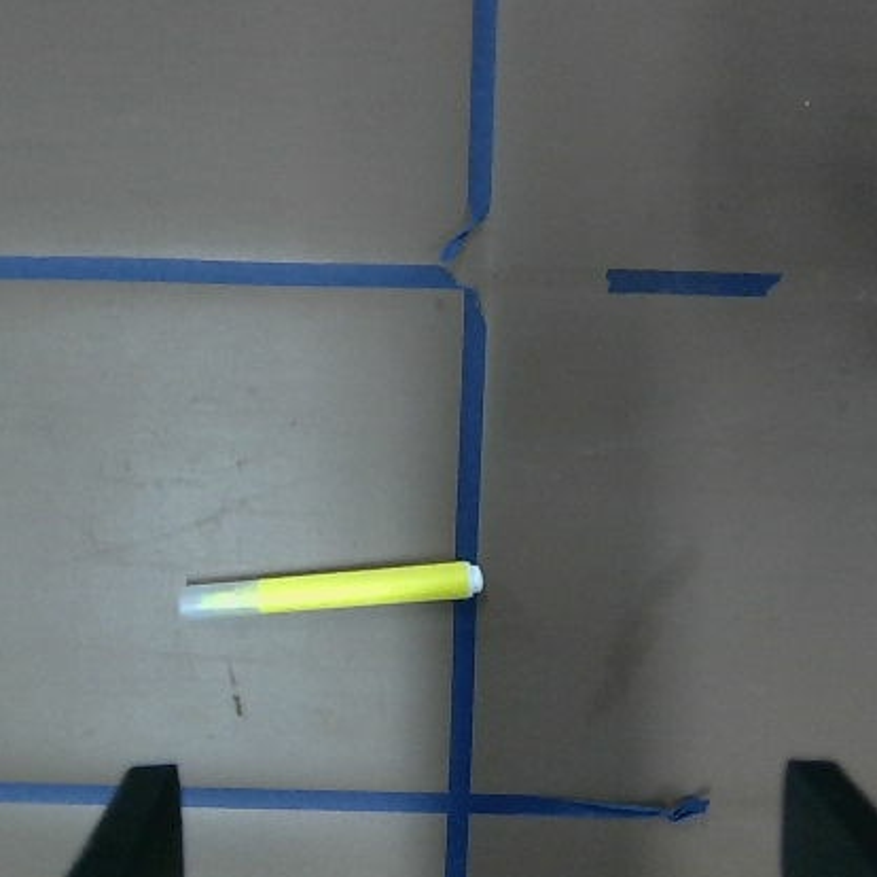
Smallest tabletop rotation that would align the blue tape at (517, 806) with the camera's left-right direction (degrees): 0 degrees
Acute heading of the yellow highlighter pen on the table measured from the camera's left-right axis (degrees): 6 degrees
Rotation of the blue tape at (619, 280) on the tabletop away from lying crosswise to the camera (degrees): 0 degrees
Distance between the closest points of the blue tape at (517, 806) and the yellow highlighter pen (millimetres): 98 mm
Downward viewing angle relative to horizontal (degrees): 81 degrees
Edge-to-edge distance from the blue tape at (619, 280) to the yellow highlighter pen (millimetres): 130 mm
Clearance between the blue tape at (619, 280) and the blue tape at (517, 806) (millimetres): 227 mm
